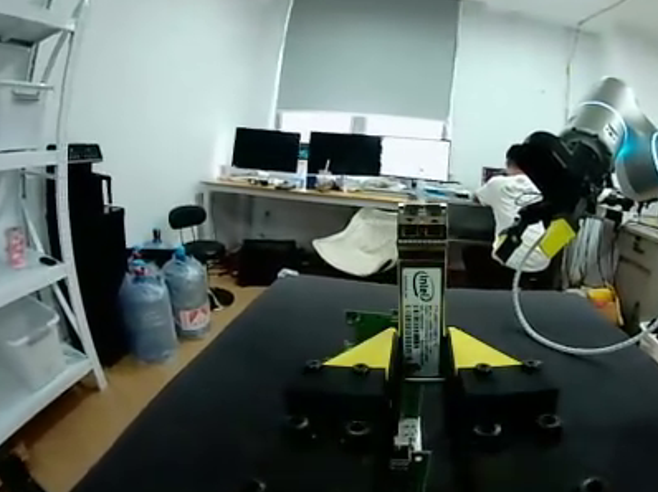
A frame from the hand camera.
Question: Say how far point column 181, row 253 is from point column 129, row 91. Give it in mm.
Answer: 1016

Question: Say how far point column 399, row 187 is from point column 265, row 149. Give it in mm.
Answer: 1228

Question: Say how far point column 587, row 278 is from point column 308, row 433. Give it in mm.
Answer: 2708

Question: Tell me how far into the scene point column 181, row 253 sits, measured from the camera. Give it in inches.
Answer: 69.8

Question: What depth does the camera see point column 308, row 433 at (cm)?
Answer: 7.4

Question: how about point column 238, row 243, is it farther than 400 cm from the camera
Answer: No

